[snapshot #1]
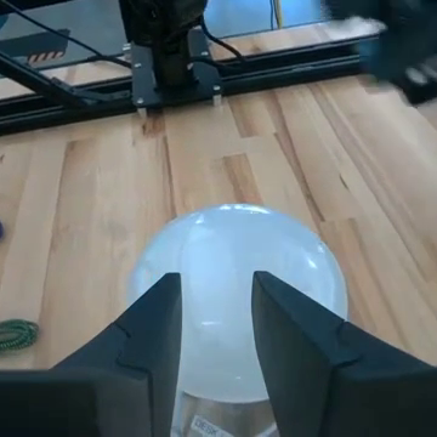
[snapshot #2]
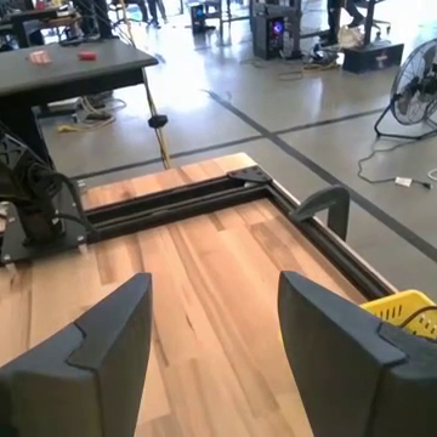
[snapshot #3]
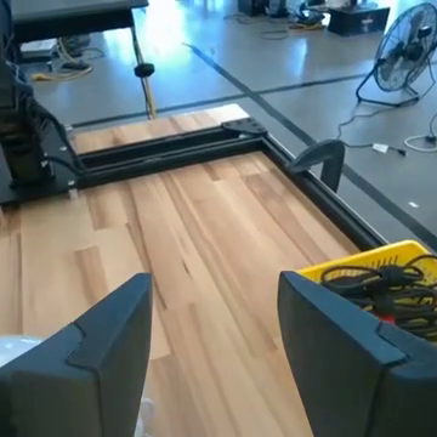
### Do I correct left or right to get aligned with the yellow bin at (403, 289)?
right

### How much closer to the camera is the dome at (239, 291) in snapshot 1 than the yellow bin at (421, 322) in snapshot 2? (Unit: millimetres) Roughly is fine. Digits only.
213

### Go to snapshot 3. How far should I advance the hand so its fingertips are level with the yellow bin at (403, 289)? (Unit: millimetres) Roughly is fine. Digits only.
217

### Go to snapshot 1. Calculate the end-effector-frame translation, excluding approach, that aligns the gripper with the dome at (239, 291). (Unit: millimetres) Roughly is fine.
13 right, 26 down

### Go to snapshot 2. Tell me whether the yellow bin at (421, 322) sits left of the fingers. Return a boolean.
false

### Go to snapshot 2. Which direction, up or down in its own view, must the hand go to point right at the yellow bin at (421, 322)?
down

